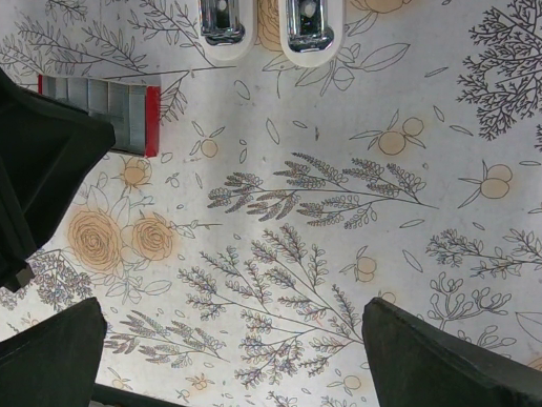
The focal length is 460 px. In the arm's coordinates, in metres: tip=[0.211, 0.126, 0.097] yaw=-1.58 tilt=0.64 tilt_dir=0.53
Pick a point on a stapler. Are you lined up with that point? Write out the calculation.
Stapler: pixel (224, 20)
Where the gripper would land if it went straight down: (299, 229)
Gap right in the picture ≈ -0.034 m
Gap up in the picture ≈ 0.097 m
Picture right, in the arm's axes = (cos(yaw), sin(yaw)) = (cos(-1.58), sin(-1.58)) = (-0.009, -1.000)
Picture up, in the arm's axes = (-sin(yaw), cos(yaw)) = (1.000, -0.009)
Move = gap right * picture right + gap up * picture up = -0.034 * (-0.009, -1.000) + 0.097 * (1.000, -0.009) = (0.097, 0.033) m
Goal = tip + move = (0.211, 0.126) + (0.097, 0.033) = (0.308, 0.159) m
Length of the move = sqrt(0.097^2 + 0.033^2) = 0.102 m
Lined up (within 0.02 m)? 0.102 >= 0.02, so no
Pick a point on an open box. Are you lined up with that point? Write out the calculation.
Open box: pixel (100, 99)
Where the gripper would land if it went straight down: (299, 229)
Gap right in the picture ≈ -0.109 m
Gap up in the picture ≈ 0.064 m
Picture right, in the arm's axes = (cos(yaw), sin(yaw)) = (cos(-1.58), sin(-1.58)) = (-0.009, -1.000)
Picture up, in the arm's axes = (-sin(yaw), cos(yaw)) = (1.000, -0.009)
Move = gap right * picture right + gap up * picture up = -0.109 * (-0.009, -1.000) + 0.064 * (1.000, -0.009) = (0.065, 0.108) m
Goal = tip + move = (0.211, 0.126) + (0.065, 0.108) = (0.276, 0.234) m
Length of the move = sqrt(0.065^2 + 0.108^2) = 0.126 m
Lined up (within 0.02 m)? 0.126 >= 0.02, so no
